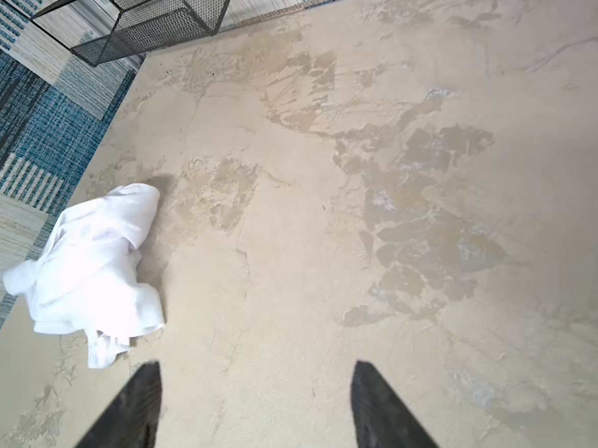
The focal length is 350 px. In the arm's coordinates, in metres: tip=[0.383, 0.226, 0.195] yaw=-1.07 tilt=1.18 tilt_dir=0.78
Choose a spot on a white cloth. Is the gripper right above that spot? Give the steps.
White cloth: at (80, 289)
Spot straight below the gripper: (412, 421)
Gap right in the picture ≈ -0.324 m
Gap up in the picture ≈ 0.134 m
Picture right, in the arm's axes = (cos(yaw), sin(yaw)) = (cos(-1.07), sin(-1.07)) = (0.480, -0.877)
Picture up, in the arm's axes = (-sin(yaw), cos(yaw)) = (0.877, 0.480)
Move = gap right · picture right + gap up · picture up = -0.324 · (0.480, -0.877) + 0.134 · (0.877, 0.480) = (-0.038, 0.348) m
Target = tip + move = (0.383, 0.226) + (-0.038, 0.348) = (0.345, 0.574) m
Distance to move = √((-0.038)² + 0.348²) = 0.350 m
Lined up (within 0.02 m)? 0.350 ≥ 0.02, so no
